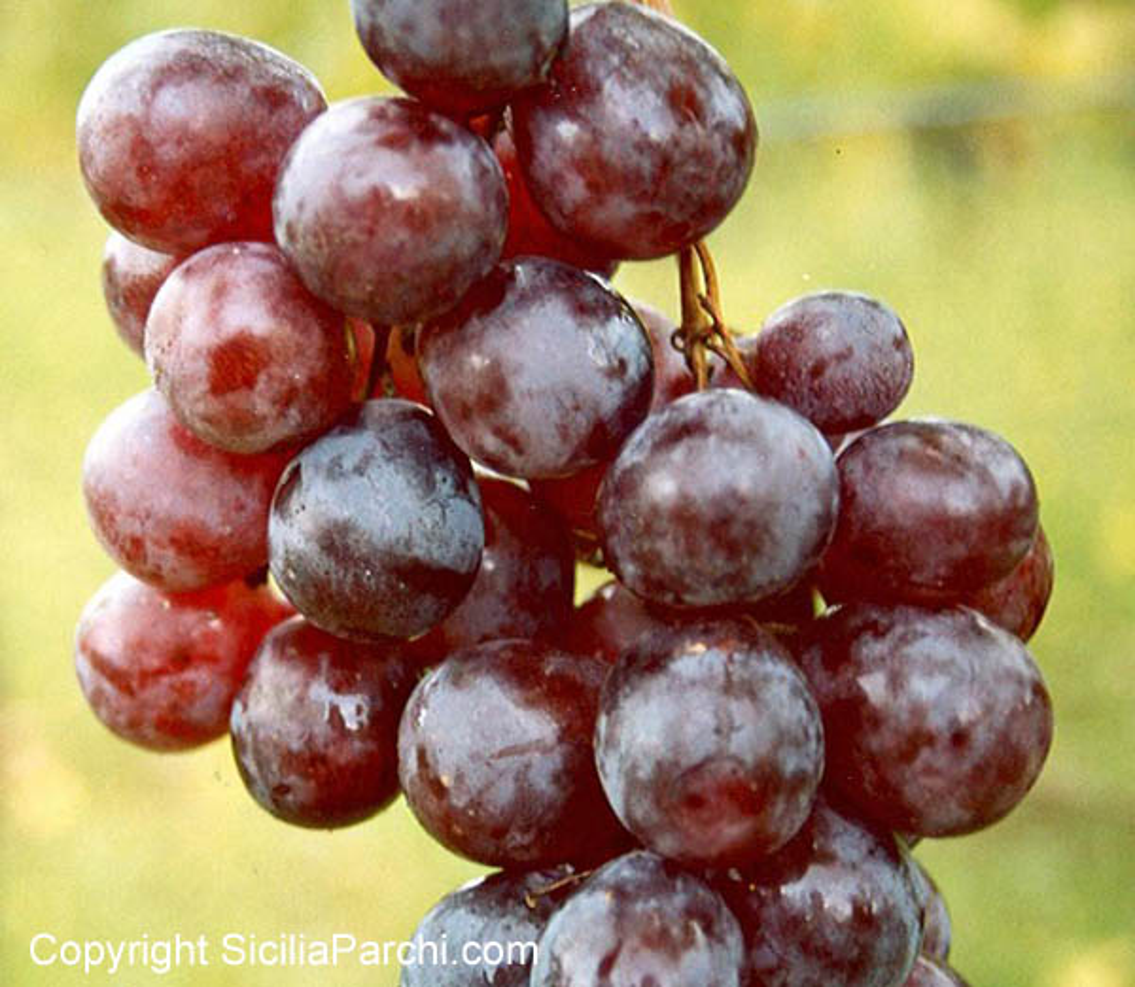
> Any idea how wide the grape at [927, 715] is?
It's about 2.0 centimeters across.
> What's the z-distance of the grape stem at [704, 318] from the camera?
Maybe 20.0 centimeters.
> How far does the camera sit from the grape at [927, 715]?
19.1 centimeters from the camera.
